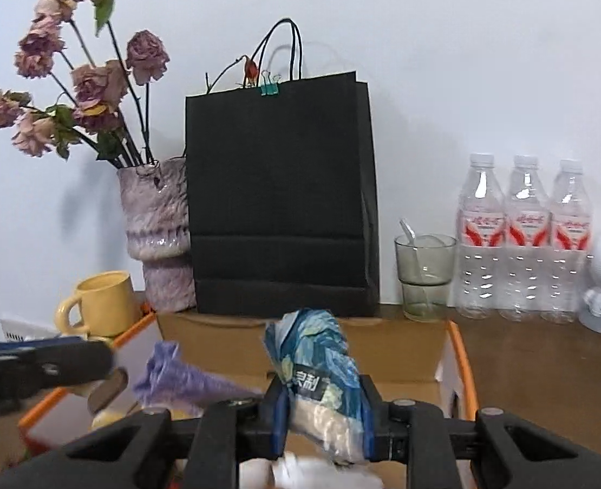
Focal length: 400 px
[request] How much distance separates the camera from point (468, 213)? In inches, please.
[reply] 19.4 in
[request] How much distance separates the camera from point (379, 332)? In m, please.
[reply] 0.382 m
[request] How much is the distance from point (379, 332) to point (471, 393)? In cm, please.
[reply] 14.0 cm
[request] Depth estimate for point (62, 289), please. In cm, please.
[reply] 90.0 cm
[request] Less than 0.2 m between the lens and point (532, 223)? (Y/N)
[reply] N
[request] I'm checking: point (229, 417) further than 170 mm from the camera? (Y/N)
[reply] N
